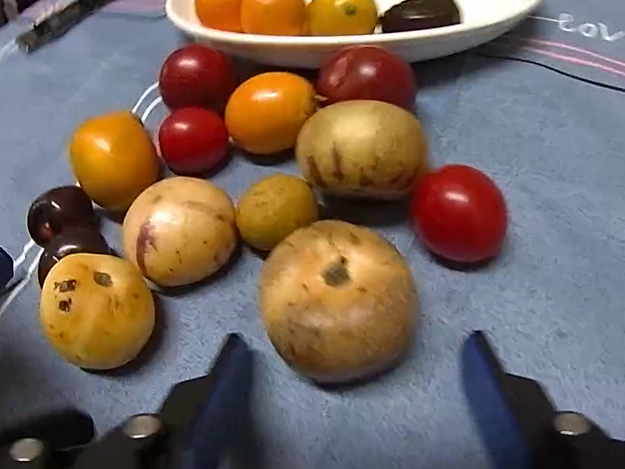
Is the red tomato at <460, 215> less than 0.7 in wide from edge to edge?
(A) No
(B) Yes
Answer: (A)
Toward the tan speckled fruit at <94, 306>, does the red tomato at <460, 215> need to move up or down in the image?
(A) down
(B) up
Answer: (A)
Horizontally, relative to the tan speckled fruit at <94, 306>, is the red tomato at <460, 215> left or right in the picture?
(A) right
(B) left
Answer: (A)
